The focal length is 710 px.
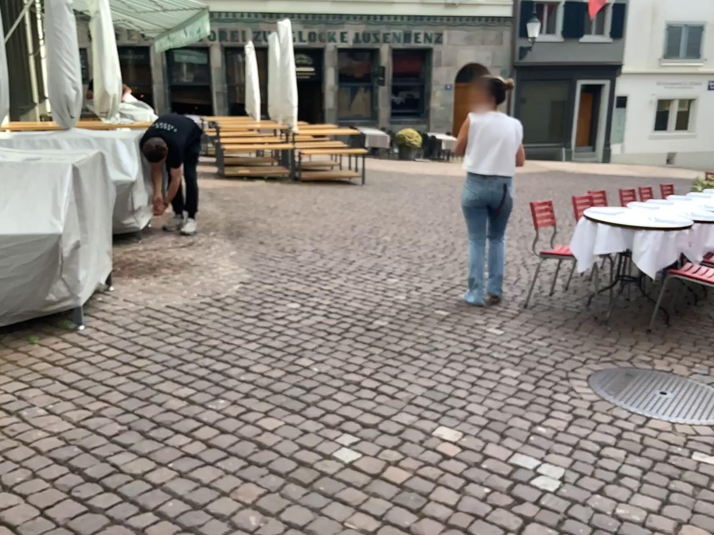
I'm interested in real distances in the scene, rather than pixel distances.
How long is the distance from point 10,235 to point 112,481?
5.41 feet

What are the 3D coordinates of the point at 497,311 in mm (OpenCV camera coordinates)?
(973, 304, 4900)

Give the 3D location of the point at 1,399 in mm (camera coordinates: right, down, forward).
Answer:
(-1530, 570, 3039)

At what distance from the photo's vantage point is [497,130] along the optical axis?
15.5 ft

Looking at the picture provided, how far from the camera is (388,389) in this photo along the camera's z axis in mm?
3407

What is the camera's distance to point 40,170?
400cm

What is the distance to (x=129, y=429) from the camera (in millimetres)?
2829

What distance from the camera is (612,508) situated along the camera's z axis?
2.50 m

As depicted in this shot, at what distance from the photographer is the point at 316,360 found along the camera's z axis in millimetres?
3720

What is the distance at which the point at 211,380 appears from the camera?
11.0 feet

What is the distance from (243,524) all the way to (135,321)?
7.14ft

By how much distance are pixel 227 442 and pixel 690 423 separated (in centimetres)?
213

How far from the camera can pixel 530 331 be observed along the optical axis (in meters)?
4.53

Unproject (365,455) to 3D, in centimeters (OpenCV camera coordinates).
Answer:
(3, 74, 276)

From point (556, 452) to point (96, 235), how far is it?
295 centimetres

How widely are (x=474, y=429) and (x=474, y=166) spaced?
2.27 meters

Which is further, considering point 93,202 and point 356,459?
point 93,202

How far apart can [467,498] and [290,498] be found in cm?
63

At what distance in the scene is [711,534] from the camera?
7.81 ft
